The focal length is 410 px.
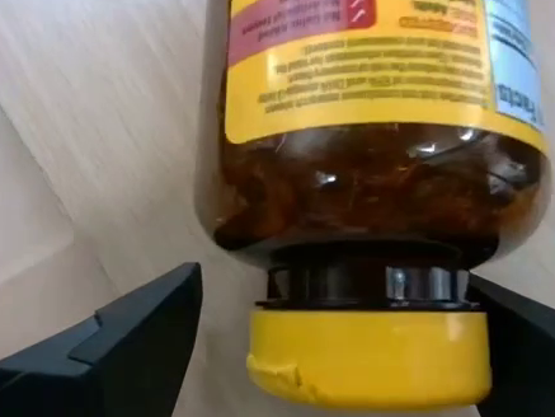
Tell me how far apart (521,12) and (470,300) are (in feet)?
0.189

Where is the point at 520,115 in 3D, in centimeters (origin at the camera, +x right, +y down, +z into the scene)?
(4.1, -1.6, 6.7)

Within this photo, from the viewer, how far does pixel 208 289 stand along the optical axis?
0.412 feet

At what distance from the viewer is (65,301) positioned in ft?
0.519

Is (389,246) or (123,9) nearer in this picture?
(389,246)

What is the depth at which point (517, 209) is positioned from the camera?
0.214 feet

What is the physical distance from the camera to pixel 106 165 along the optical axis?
0.130 m

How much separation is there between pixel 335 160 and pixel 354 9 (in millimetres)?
25

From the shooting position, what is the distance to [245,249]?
0.245 feet

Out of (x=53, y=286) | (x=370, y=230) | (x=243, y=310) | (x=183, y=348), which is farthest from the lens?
(x=53, y=286)

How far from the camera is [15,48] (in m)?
0.138

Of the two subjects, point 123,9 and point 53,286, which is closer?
point 123,9

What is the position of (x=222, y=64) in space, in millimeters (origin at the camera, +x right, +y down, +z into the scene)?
(-10, -27, 78)

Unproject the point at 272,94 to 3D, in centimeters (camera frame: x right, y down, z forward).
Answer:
(-0.1, -1.9, 6.9)

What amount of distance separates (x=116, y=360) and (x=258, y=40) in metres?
0.057

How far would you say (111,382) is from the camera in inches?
2.45

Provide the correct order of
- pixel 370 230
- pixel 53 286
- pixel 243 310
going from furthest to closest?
1. pixel 53 286
2. pixel 243 310
3. pixel 370 230

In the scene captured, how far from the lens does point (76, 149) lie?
132 mm

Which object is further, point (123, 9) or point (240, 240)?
point (123, 9)

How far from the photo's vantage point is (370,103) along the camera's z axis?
63 millimetres

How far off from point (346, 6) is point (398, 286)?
0.046 meters

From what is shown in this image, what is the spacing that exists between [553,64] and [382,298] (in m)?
0.132
